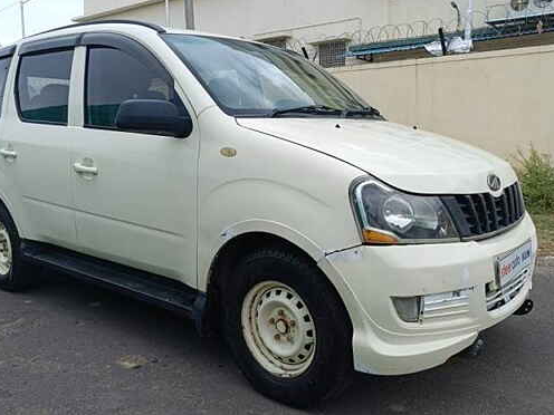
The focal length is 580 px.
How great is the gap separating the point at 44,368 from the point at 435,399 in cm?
221

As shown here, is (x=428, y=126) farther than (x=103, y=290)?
Yes

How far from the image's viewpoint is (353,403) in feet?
9.75

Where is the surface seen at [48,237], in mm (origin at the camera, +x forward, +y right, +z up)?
(4255, -1674, -216)

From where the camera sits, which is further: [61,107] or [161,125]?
[61,107]

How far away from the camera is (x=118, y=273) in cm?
373

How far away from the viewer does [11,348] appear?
3693mm

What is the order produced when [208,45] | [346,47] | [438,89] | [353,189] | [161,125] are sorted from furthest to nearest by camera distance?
[346,47]
[438,89]
[208,45]
[161,125]
[353,189]

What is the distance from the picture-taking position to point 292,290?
279 cm

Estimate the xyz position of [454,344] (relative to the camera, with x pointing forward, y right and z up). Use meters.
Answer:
(2.59, 0.78, -0.61)

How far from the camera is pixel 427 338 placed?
256 cm

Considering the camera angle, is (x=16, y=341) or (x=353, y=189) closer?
(x=353, y=189)

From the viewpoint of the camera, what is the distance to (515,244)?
294cm

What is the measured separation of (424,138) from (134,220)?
1778 mm

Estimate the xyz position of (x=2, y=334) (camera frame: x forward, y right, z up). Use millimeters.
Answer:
(3938, -1859, -859)

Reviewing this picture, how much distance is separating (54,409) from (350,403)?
4.90 ft

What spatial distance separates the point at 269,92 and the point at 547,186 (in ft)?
19.5

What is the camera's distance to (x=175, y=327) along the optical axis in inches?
160

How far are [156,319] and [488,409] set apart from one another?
7.59 feet

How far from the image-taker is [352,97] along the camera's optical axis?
13.8 ft

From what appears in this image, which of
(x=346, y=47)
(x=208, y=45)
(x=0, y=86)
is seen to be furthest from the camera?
(x=346, y=47)

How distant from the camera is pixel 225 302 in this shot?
3106 millimetres

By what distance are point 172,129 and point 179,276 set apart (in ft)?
2.74
